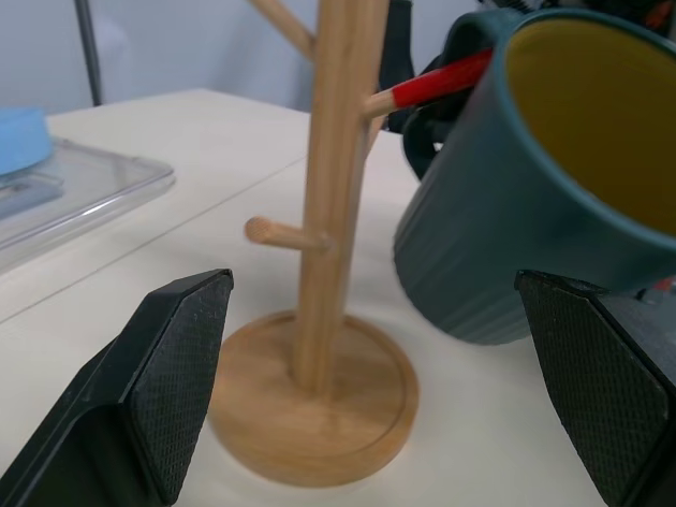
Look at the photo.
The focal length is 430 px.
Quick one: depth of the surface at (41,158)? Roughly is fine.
The surface at (41,158) sits 18 in from the camera.
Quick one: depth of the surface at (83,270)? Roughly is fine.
The surface at (83,270) sits 13 in from the camera.
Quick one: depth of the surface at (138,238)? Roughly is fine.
The surface at (138,238) sits 14 in from the camera.
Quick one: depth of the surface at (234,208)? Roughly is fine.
The surface at (234,208) sits 17 in from the camera.
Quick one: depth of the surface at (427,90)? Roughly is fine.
The surface at (427,90) sits 6 in from the camera.
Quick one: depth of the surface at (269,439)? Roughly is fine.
The surface at (269,439) sits 8 in from the camera.
